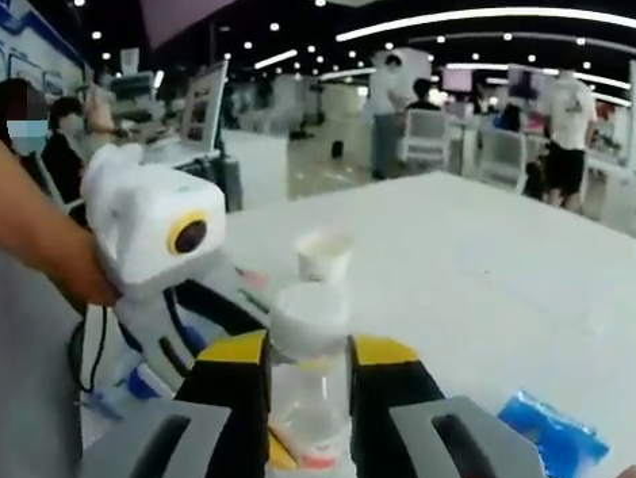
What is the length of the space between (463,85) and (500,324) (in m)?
3.37

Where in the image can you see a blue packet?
[551,431]

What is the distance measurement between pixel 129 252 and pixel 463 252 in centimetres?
52.2

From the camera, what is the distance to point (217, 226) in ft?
0.51

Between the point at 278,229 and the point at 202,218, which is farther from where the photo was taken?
the point at 278,229

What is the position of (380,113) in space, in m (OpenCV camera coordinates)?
(0.819, -1.587, 3.349)

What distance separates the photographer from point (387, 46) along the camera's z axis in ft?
14.18

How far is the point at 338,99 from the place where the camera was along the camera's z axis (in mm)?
4484

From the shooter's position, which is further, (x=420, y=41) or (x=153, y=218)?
(x=420, y=41)

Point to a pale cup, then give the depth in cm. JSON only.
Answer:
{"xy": [324, 253], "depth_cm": 34.5}

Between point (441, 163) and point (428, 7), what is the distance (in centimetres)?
257.8

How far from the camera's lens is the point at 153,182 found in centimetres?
12.7

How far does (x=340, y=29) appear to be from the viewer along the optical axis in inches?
162.52

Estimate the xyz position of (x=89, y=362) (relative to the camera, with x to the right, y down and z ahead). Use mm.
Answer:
(-267, 158, 239)

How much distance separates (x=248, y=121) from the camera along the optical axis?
4534 millimetres

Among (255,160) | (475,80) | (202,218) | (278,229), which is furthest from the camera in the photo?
(475,80)

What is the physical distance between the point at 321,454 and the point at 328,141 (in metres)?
4.88

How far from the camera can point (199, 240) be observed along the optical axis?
0.15 metres

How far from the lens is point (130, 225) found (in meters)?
0.12
